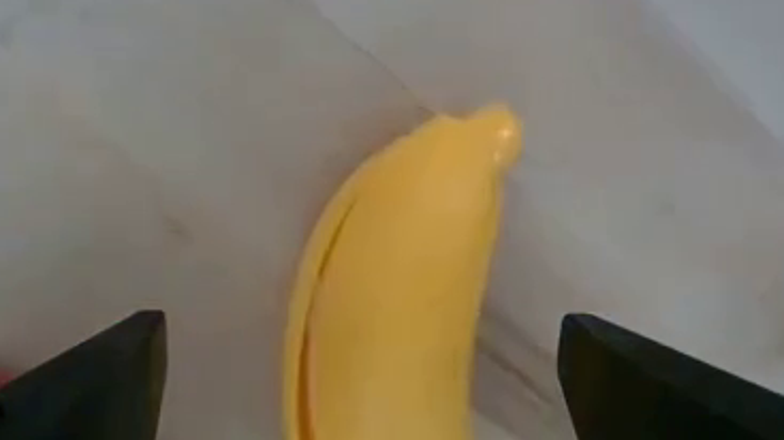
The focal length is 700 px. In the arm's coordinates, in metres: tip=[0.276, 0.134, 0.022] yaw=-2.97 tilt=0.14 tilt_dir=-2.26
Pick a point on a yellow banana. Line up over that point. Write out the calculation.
Yellow banana: pixel (396, 347)
Spot straight below the gripper: (349, 302)
Gap right in the picture ≈ 0.009 m
Gap up in the picture ≈ -0.008 m
Picture right, in the arm's axes = (cos(yaw), sin(yaw)) = (cos(-2.97), sin(-2.97)) = (-0.985, -0.171)
Picture up, in the arm's axes = (-sin(yaw), cos(yaw)) = (0.171, -0.985)
Move = gap right * picture right + gap up * picture up = 0.009 * (-0.985, -0.171) + (-0.008) * (0.171, -0.985) = (-0.010, 0.006) m
New position = tip + move = (0.276, 0.134) + (-0.010, 0.006) = (0.266, 0.140) m
Length of the move = sqrt((-0.010)^2 + 0.006^2) = 0.012 m
Lined up already (within 0.02 m)? 0.012 < 0.02, so yes
